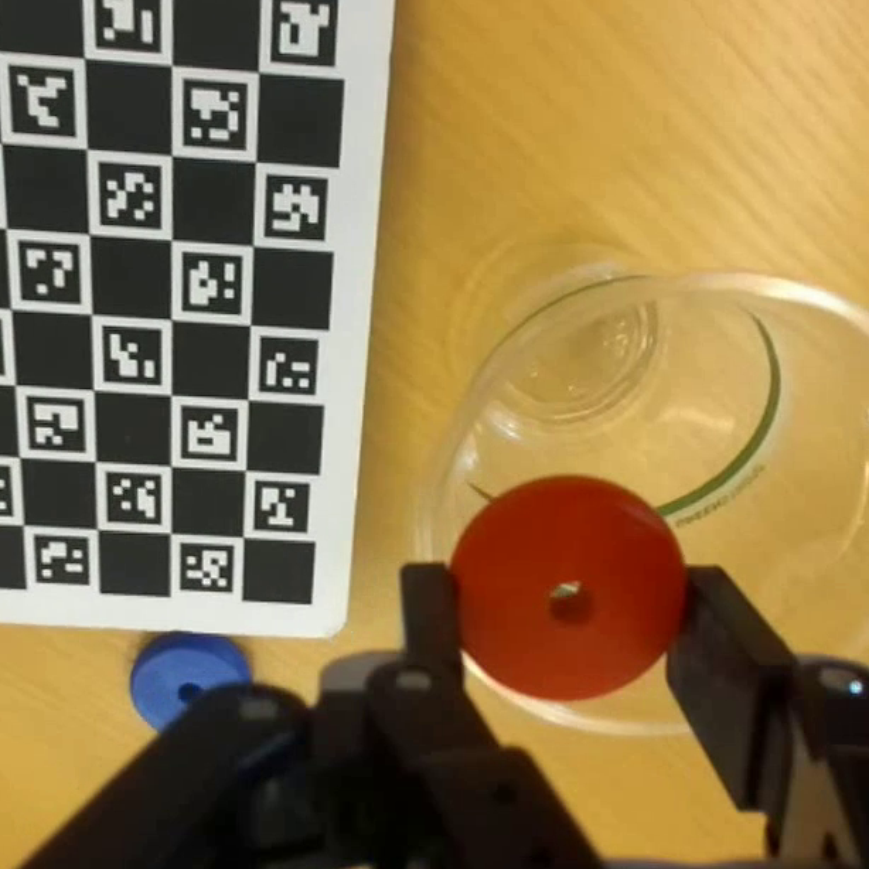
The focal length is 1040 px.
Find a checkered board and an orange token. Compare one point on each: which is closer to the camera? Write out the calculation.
Checkered board: at (353, 398), depth ≈ 27.2 cm
Orange token: at (568, 534), depth ≈ 16.1 cm
Depths: 16.1 < 27.2
Closer to the camera: orange token
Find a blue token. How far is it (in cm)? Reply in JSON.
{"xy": [174, 672], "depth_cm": 31.9}
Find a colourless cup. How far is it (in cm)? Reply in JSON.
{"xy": [832, 469], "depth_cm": 30.4}
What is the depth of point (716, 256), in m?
0.276
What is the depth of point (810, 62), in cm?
25.5
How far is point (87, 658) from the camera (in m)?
0.328
